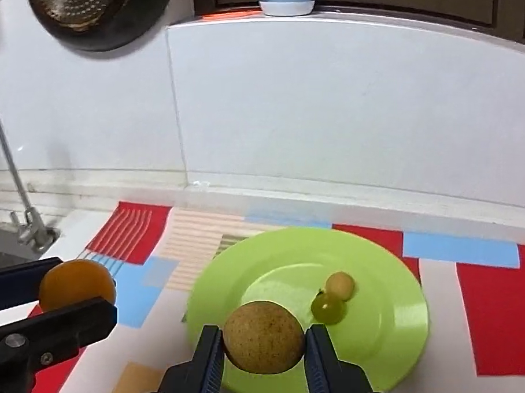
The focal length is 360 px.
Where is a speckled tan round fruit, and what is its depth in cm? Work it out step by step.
Pixel: (263, 339)
Opposite edges: (223, 337), (303, 337)
Size in pixels = 303 - 223 = 80 px
True size ≈ 2.5 cm
Distance from the camera = focal length × true size / size in pixels = 360 × 2.5 / 80 = 11.2 cm
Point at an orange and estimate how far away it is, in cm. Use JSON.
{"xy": [73, 281], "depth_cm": 12.9}
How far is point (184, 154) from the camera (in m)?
0.433
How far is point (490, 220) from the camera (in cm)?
36.9
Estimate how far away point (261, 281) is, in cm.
36.2
